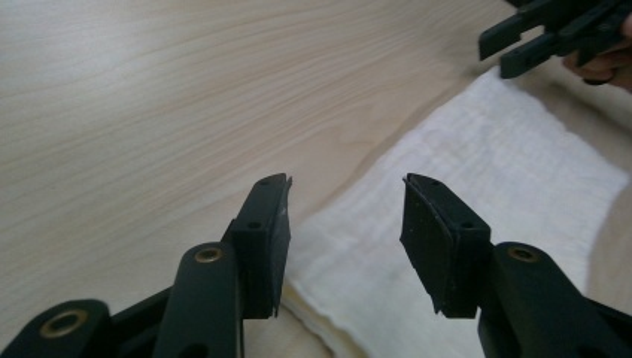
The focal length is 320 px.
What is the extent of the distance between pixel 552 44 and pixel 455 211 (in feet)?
0.883

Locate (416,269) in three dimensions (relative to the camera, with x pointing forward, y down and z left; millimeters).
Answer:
(91, 26, -29)

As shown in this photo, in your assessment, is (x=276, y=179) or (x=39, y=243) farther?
(x=39, y=243)

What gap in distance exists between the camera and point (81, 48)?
0.181 meters

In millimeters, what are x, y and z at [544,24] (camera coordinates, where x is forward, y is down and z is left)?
(292, -140, -210)

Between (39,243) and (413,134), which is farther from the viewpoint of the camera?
(413,134)

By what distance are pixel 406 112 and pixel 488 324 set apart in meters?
0.192

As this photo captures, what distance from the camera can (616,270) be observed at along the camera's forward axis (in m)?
0.210

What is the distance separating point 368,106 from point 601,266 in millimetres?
184

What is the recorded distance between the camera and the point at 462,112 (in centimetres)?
25.9

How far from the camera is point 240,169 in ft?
0.548

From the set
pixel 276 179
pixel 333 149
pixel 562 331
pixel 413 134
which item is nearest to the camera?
pixel 562 331

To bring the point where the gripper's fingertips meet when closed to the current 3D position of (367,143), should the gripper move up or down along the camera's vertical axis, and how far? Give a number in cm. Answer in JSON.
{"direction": "up", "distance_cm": 2.9}

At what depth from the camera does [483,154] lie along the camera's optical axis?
23.5cm

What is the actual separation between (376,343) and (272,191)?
9.0cm

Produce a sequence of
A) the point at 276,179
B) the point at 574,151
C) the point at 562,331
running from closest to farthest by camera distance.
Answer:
1. the point at 562,331
2. the point at 276,179
3. the point at 574,151

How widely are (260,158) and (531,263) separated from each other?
0.446ft

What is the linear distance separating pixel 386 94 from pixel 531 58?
0.424 feet

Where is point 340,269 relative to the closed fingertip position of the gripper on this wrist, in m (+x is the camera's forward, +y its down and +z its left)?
(0.040, 0.036, -0.002)

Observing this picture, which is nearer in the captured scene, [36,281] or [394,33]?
[36,281]

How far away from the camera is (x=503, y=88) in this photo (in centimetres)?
30.9

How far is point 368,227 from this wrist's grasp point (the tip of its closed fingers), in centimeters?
6.4

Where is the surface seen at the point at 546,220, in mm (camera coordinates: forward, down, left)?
(218, 28, -158)

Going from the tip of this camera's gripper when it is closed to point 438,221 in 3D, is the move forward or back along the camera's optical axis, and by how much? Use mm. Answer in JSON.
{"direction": "back", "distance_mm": 36}

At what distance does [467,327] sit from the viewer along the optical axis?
0.151m

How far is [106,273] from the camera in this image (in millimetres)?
122

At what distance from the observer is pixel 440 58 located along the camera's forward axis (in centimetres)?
30.6
